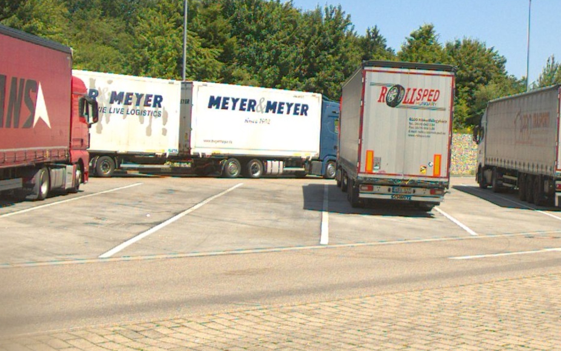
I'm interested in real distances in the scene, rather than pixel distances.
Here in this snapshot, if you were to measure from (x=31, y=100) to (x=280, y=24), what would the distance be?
35578 mm

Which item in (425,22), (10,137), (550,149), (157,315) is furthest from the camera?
(425,22)

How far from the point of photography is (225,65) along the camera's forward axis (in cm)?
5530

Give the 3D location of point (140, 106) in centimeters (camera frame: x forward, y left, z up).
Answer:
(4109, 579, 271)

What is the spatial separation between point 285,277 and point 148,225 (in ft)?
28.4

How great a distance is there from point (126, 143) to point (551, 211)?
18.2m

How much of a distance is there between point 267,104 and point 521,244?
27.6 meters

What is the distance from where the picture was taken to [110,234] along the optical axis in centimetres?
1893

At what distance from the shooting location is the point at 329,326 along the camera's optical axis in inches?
329

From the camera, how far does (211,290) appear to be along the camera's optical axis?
11.4m

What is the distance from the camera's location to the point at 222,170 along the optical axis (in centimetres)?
4447

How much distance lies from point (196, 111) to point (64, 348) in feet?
119

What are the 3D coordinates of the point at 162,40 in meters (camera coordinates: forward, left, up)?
(51.71, 6.14, 6.76)

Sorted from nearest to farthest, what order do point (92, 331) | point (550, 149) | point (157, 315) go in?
1. point (92, 331)
2. point (157, 315)
3. point (550, 149)

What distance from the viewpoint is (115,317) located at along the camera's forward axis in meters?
9.48

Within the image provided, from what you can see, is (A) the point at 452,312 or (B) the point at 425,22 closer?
(A) the point at 452,312

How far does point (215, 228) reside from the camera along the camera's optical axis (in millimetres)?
21167

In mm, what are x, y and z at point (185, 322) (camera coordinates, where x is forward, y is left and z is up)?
(8242, 790, -1169)

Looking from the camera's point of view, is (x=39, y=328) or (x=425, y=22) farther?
(x=425, y=22)

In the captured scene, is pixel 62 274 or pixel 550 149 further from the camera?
pixel 550 149

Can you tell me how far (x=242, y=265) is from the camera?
1471 cm

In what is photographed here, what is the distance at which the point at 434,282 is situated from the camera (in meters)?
12.5

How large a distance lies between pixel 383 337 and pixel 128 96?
33835mm
